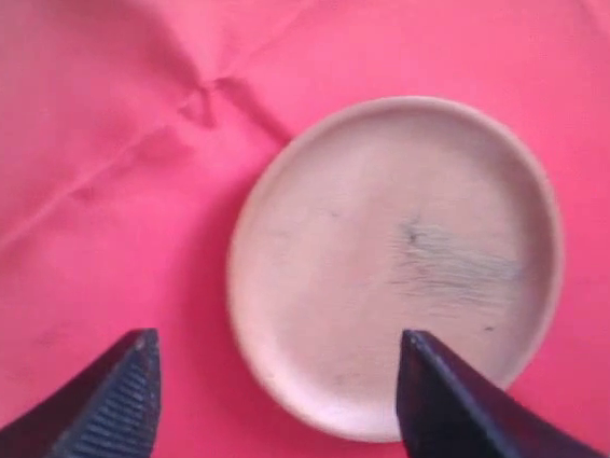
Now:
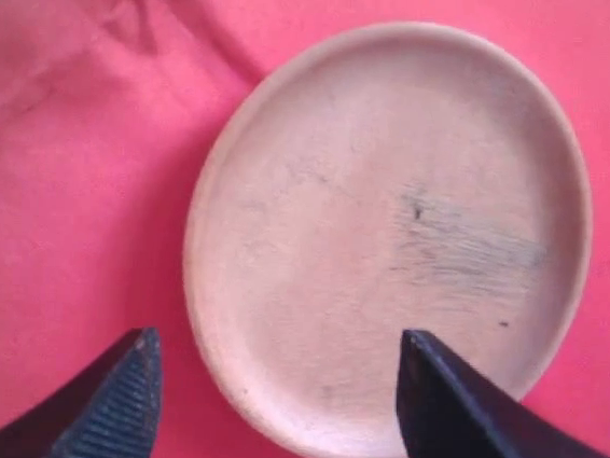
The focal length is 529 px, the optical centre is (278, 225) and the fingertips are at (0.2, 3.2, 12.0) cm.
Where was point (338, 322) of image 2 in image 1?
[348, 323]
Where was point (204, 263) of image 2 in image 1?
[241, 277]
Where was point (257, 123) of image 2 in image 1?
[284, 173]
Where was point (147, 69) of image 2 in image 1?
[208, 139]
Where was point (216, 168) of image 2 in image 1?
[252, 207]
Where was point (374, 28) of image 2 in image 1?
[375, 102]
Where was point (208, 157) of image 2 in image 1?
[247, 199]
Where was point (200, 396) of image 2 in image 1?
[239, 380]
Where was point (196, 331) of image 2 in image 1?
[233, 329]
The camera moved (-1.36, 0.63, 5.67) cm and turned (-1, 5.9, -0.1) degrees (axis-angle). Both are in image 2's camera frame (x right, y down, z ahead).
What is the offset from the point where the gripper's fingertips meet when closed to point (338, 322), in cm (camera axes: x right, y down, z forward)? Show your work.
In image 1: (348, 323)
Lens distortion: small
Without the rotation = (348, 323) rotated by (1, -5.9, 0.1) degrees = (293, 313)
Shift in x = 293 - 338 = -45 px
Pixels from centre = 293 - 278 = 15 px
Depth = (focal length * move right - pixels from centre * move ahead) / shift = (529 * (-1.36) - 15 * 5.67) / (-45) = (-719.44 - 85.05) / (-45) = -804.49 / (-45) = 17.9 cm
Right of the camera = (x - centre x) * depth / focal length = (338 - 278) * 17.9 / 529 = 2.0 cm
Down from the camera = (y - centre y) * depth / focal length = (322 - 225) * 17.9 / 529 = 3.3 cm
Offset = (right, down, depth) - fingertips = (2.0, 3.3, 17.9) - (0.2, 3.2, 12.0) = (1.8, 0.1, 5.9) cm
Between the fingers? no
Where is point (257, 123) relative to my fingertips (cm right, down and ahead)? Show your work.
In image 1: (284, 173)
Lens distortion: small
Without the rotation = (284, 173) rotated by (1, -5.9, 0.1) degrees = (229, 163)
Shift in y = 163 - 123 = 40 px
Pixels from centre = 163 - 225 = -62 px
Depth = (focal length * move down - pixels from centre * move ahead) / shift = (529 * 0.63 - (-62) * 5.67) / 40 = (333.27 - (-351.54)) / 40 = 684.81 / 40 = 17.1 cm
Right of the camera = (x - centre x) * depth / focal length = (257 - 278) * 17.1 / 529 = -0.7 cm
Down from the camera = (y - centre y) * depth / focal length = (123 - 225) * 17.1 / 529 = -3.3 cm
Offset = (right, down, depth) - fingertips = (-0.7, -3.3, 17.1) - (0.2, 3.2, 12.0) = (-0.9, -6.5, 5.1) cm
Between the fingers? no
